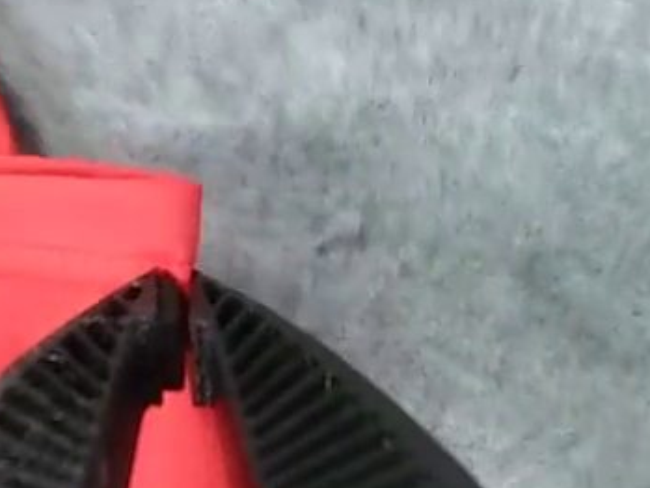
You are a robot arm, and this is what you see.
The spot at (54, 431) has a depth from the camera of 96 millimetres.
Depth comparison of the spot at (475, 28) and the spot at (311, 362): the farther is the spot at (475, 28).
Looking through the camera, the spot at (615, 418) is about 162 millimetres away.
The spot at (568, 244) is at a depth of 160 millimetres.
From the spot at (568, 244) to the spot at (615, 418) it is 32 millimetres.
